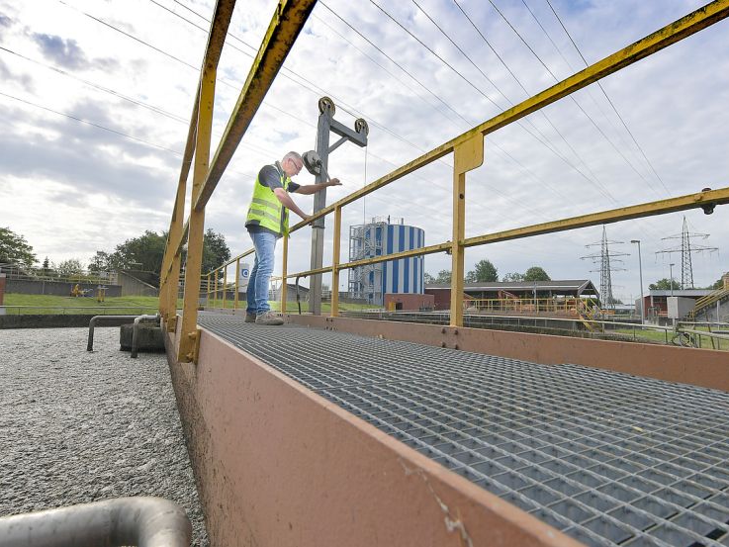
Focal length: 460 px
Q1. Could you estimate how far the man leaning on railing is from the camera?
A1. 4.53 meters

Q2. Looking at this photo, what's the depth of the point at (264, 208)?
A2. 4.46 meters

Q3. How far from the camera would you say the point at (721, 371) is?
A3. 2.22 meters

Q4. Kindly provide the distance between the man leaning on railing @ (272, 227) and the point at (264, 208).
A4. 0.21 meters

